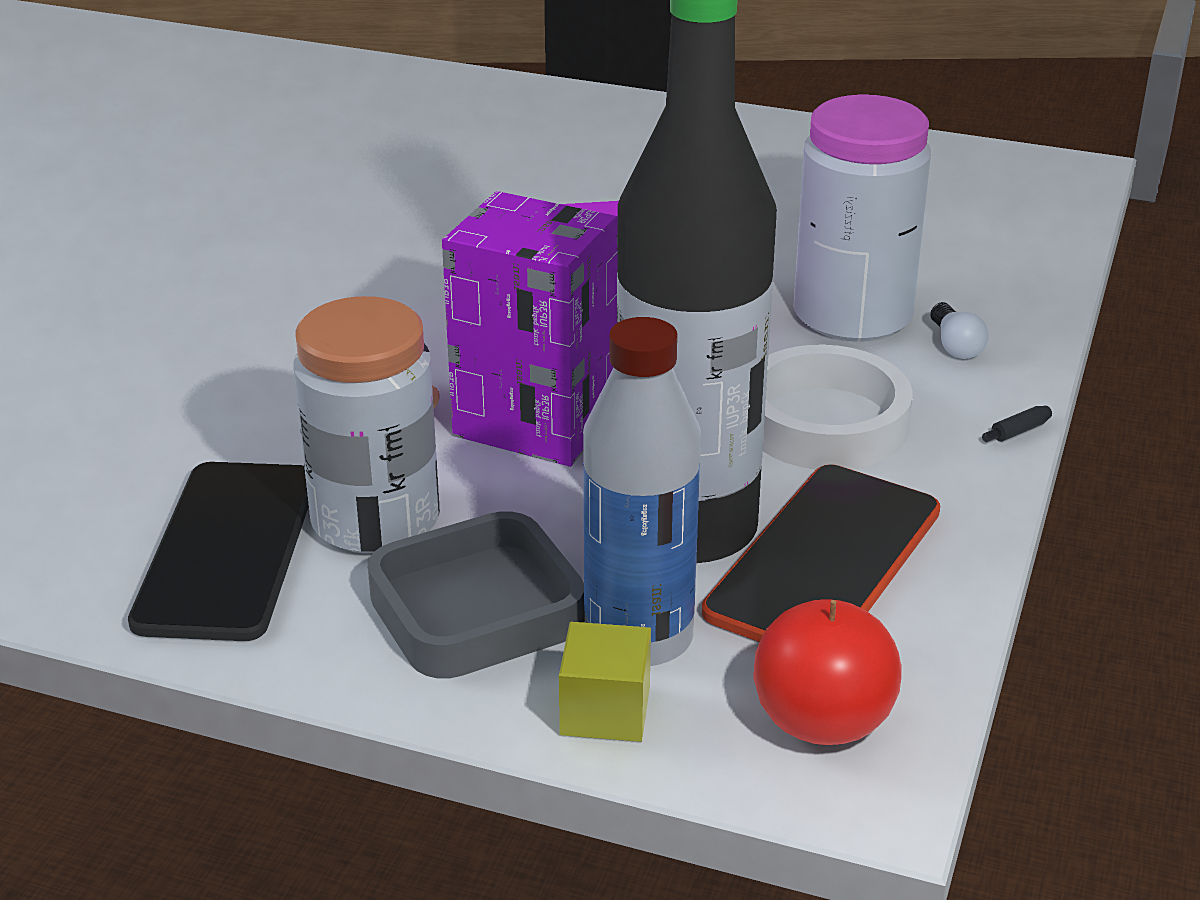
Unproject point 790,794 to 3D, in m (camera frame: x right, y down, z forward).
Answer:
(0.084, 0.153, 0.817)

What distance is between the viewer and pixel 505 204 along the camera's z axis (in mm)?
1012

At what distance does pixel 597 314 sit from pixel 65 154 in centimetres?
54.6

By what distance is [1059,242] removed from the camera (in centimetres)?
124.4

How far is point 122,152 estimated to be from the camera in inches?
53.60

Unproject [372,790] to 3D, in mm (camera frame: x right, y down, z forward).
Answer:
(-228, 342, 1850)

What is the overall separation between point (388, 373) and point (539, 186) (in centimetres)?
44.5

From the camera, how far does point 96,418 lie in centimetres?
106.7

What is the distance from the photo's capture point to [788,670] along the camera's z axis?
0.812 m

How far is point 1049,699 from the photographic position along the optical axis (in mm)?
1960

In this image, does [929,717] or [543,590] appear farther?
[543,590]

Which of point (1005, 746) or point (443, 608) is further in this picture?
point (1005, 746)

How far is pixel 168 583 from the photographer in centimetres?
92.8

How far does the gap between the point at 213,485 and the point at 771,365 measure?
0.324 meters

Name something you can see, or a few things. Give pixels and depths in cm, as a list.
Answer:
- bottle (642, 492): 82.9 cm
- phone (823, 549): 95.1 cm

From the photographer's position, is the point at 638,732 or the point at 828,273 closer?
the point at 638,732

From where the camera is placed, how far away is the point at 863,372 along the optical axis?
1.078m
